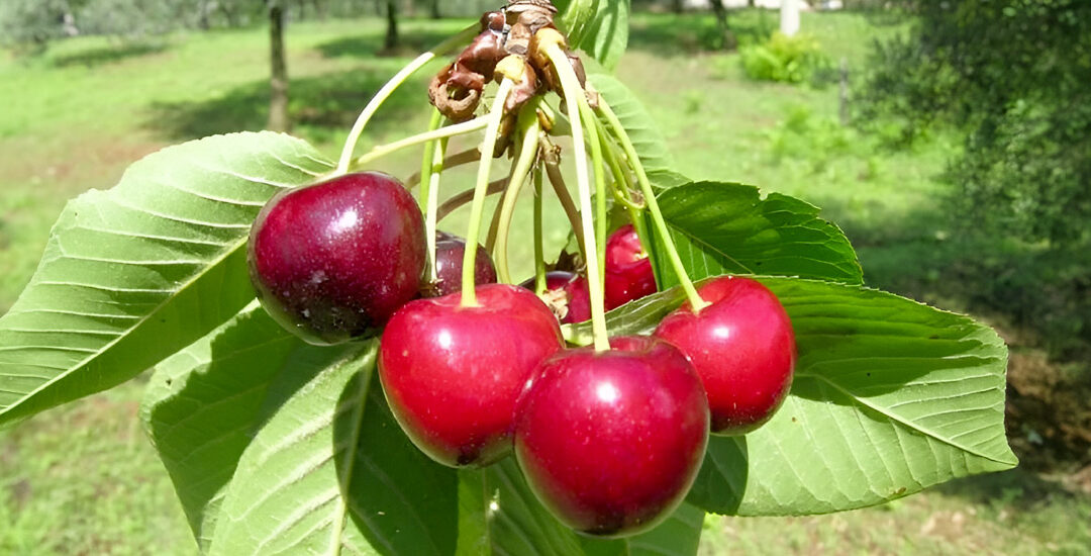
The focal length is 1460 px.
Based on the photo, the length of the green cherry stem located at (581,182) is estimated at 41 mm.
The width of the cherry located at (613,435) is 24 mm.
The actual length of the cluster of cherries located at (523,356) is close to 67 mm.
In the comparison between the green cherry stem located at (581,182) and the green leaf located at (856,404), the closer to the camera is the green cherry stem.
